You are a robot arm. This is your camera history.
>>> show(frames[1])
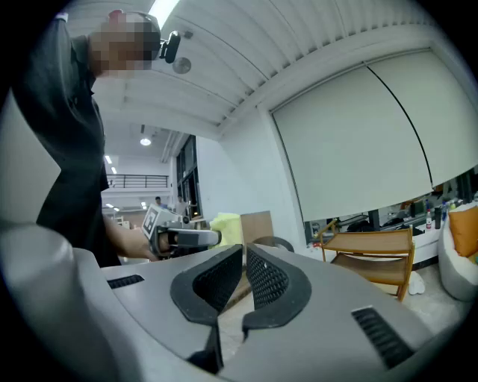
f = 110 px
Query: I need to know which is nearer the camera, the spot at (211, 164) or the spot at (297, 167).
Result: the spot at (297, 167)
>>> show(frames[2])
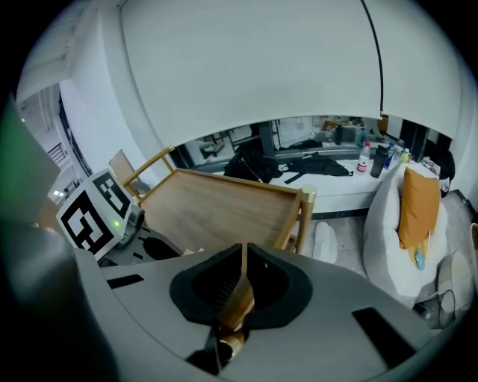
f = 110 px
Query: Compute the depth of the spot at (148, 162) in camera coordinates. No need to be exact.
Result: around 0.5 m
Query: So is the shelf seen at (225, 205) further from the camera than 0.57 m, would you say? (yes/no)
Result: no
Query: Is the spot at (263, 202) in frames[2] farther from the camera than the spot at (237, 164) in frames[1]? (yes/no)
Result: no
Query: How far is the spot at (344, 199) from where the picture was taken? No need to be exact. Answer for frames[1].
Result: around 1.1 m
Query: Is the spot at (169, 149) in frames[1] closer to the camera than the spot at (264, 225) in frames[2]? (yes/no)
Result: no
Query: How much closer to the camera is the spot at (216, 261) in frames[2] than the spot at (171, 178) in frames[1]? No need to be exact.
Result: 5.6 m
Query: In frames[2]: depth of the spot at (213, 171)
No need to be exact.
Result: around 1.1 m
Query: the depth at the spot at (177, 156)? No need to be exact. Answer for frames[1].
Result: around 5.9 m
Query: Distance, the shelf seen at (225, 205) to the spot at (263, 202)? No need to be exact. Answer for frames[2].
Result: around 0.1 m
